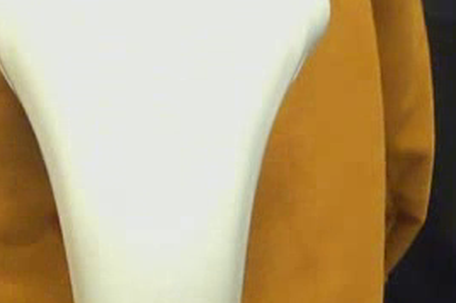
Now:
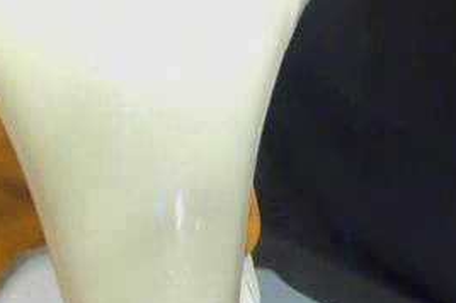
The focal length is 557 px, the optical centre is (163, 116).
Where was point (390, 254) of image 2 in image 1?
out of view
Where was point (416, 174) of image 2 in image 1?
out of view
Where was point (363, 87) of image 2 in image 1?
out of view
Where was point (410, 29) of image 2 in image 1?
out of view
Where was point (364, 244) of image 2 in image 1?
out of view
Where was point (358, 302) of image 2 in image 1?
out of view
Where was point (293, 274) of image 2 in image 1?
out of view
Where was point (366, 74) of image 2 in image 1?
out of view
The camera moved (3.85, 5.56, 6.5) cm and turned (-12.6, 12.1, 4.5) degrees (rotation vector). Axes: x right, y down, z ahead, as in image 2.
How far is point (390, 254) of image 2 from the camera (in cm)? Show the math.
In image 1: out of view, so can't triangulate
Estimated depth ~ 87.8 cm
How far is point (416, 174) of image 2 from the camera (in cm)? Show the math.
In image 1: out of view, so can't triangulate
Estimated depth ~ 73.7 cm
